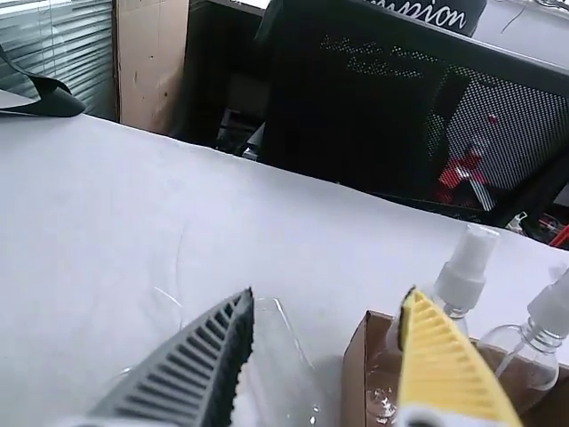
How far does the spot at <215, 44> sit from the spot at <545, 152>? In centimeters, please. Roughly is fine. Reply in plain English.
A straight line from the spot at <545, 152> to the spot at <215, 44> would be 169 centimeters long.

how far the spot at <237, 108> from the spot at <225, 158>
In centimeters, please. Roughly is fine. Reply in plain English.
The distance separating the spot at <237, 108> and the spot at <225, 158> is roughly 165 centimeters.

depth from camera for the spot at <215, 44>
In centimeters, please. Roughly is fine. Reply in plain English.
The camera's distance to the spot at <215, 44> comes out to 200 centimeters.

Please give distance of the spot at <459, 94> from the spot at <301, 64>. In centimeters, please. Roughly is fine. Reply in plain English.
The straight-line distance between the spot at <459, 94> and the spot at <301, 64> is 27 centimeters.

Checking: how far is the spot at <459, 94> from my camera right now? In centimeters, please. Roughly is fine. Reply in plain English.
The spot at <459, 94> lies at roughly 67 centimeters from the camera.

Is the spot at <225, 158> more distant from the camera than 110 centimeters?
no

